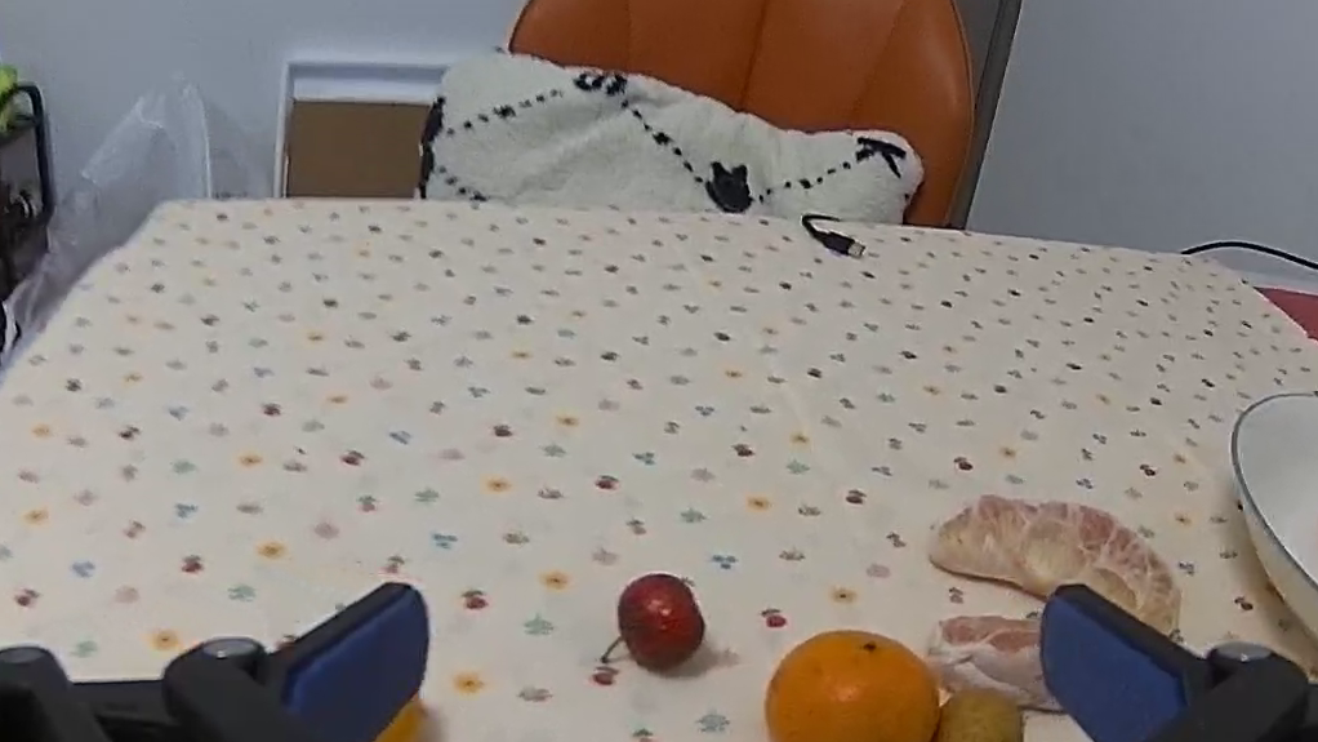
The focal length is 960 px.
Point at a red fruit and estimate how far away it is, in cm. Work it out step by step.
Location: (658, 612)
Opposite edges: (640, 577), (677, 665)
Apparent size = √((677 - 640)² + (665 - 577)²) = 95 px
Physical size ≈ 2.7 cm
Distance = focal length · physical size / apparent size = 960 · 2.7 / 95 = 27.3 cm
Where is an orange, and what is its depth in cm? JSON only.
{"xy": [851, 706], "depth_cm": 22.4}
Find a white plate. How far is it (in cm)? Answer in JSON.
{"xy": [1303, 449], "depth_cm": 38.2}
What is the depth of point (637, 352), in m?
0.41
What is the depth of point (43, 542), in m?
0.24
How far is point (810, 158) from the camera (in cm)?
90.3
